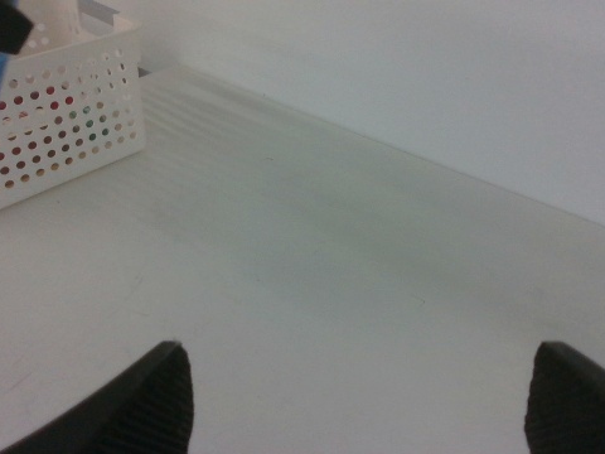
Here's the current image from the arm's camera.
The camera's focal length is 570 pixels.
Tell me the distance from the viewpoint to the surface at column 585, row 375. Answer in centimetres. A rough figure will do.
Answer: 10cm
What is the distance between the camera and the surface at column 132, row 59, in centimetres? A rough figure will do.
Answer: 62cm
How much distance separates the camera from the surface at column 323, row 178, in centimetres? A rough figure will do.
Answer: 65cm
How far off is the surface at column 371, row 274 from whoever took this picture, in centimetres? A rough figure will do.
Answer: 52cm
